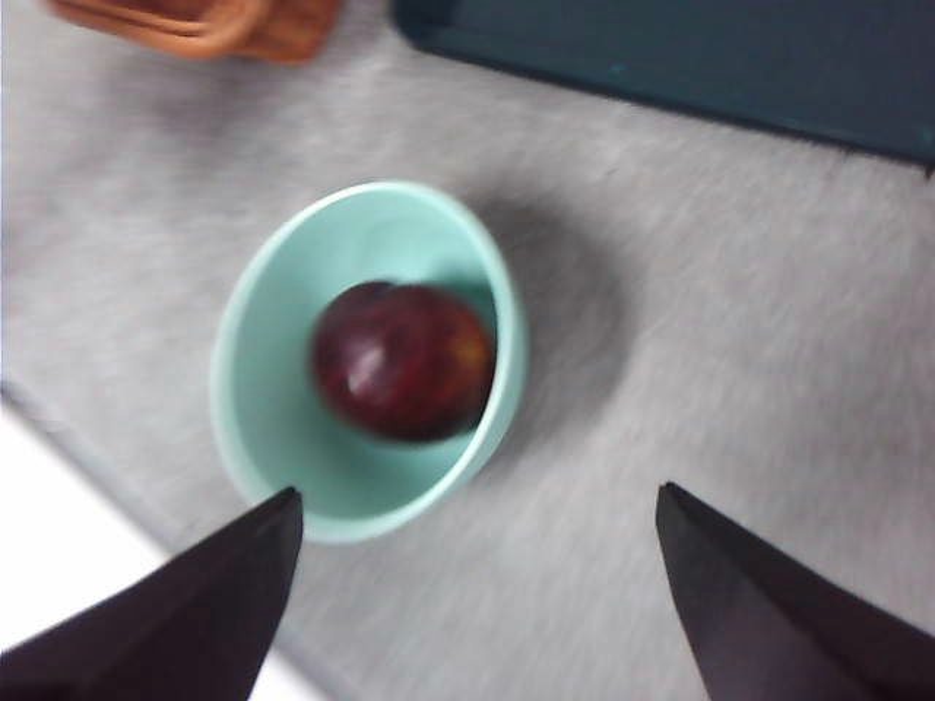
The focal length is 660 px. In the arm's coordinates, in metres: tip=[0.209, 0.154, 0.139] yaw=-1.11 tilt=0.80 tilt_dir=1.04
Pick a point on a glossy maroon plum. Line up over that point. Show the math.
Glossy maroon plum: at (401, 354)
Going straight down, the gripper lands at: (648, 520)
Gap right in the image ≈ -0.065 m
Gap up in the image ≈ 0.053 m
Image right, in the arm's axes = (cos(yaw), sin(yaw)) = (cos(-1.11), sin(-1.11)) = (0.445, -0.896)
Image up, in the arm's axes = (-sin(yaw), cos(yaw)) = (0.896, 0.445)
Move = gap right × image right + gap up × image up = -0.065 × (0.445, -0.896) + 0.053 × (0.896, 0.445) = (0.019, 0.082) m
Target = tip + move = (0.209, 0.154) + (0.019, 0.082) = (0.228, 0.236) m
Distance to move = √(0.019² + 0.082²) = 0.084 m
Lined up before moving (within 0.02 m)? 0.084 ≥ 0.02, so no
